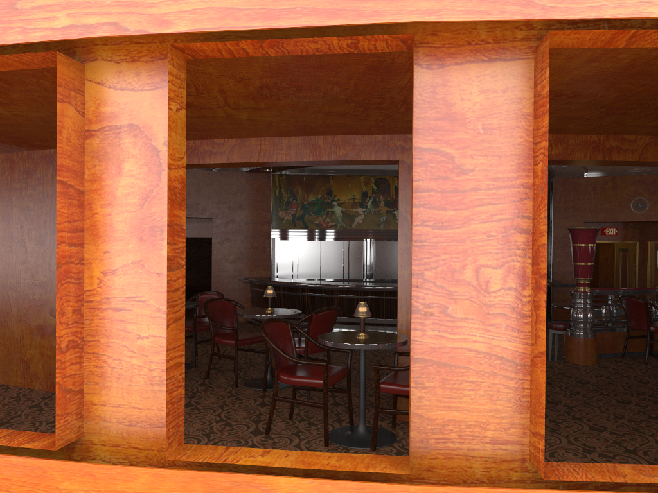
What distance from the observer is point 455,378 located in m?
2.01

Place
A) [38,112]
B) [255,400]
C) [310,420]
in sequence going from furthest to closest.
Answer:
[255,400]
[310,420]
[38,112]

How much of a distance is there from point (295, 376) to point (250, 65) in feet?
7.12

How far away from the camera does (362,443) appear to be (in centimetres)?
391

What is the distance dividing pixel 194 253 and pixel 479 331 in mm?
25119

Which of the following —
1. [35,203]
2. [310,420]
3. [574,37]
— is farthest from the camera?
[35,203]

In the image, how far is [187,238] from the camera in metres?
26.0

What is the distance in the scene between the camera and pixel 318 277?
1411 cm

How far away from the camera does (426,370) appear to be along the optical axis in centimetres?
202

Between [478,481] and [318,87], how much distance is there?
217 cm

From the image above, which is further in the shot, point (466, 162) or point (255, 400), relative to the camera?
point (255, 400)

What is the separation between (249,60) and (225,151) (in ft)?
6.65

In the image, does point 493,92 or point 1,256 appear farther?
point 1,256

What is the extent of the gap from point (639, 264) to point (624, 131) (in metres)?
11.8

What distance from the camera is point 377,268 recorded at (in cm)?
1419

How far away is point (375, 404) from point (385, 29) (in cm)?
255

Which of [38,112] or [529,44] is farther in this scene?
[38,112]

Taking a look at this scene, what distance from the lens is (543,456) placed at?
1.84 metres

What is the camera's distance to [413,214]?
6.61 feet

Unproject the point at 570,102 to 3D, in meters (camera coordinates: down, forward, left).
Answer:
(-0.92, 3.45, -1.46)

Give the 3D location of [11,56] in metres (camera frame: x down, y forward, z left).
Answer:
(-0.73, 2.11, 1.17)

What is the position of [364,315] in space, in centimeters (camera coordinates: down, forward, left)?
(43, 401, -25)

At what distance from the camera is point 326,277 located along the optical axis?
46.3ft
